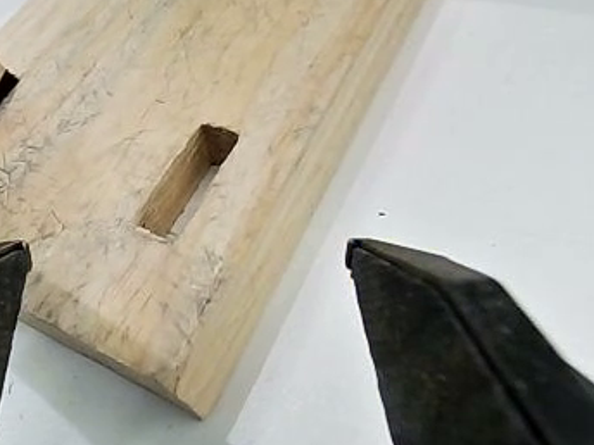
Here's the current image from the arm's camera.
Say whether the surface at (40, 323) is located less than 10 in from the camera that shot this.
Yes.
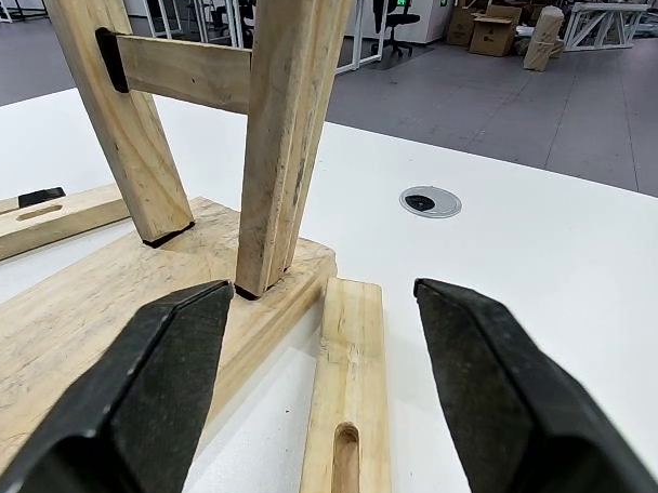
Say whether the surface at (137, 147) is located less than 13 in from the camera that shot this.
Yes.
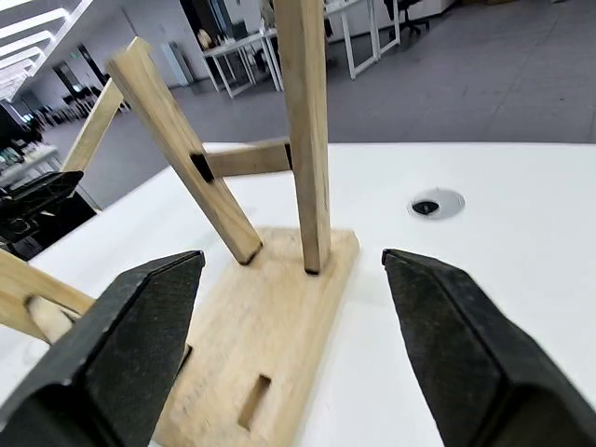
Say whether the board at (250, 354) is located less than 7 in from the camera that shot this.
No.
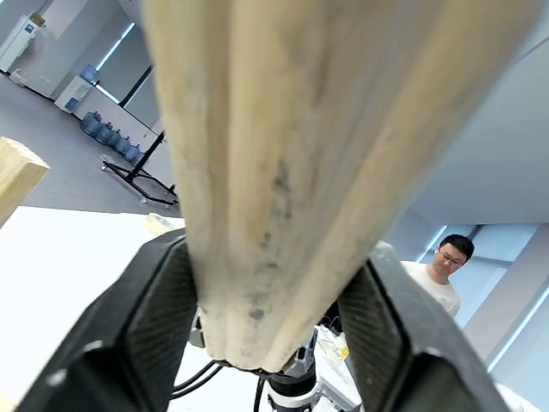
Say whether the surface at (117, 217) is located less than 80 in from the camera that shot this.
Yes.
